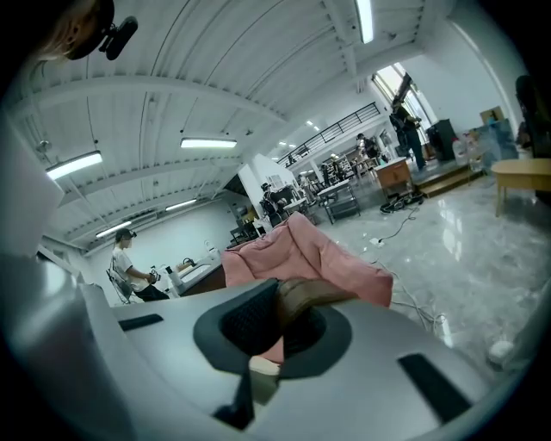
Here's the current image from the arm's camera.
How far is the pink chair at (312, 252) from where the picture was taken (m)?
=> 0.74 m
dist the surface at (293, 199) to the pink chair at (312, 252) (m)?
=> 2.78 m
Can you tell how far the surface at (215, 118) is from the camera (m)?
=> 1.83 m
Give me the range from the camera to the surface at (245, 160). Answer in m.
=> 3.70 m
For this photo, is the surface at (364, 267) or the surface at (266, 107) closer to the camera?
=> the surface at (364, 267)
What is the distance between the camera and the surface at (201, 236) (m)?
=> 4.27 m
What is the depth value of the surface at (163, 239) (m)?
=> 3.46 m
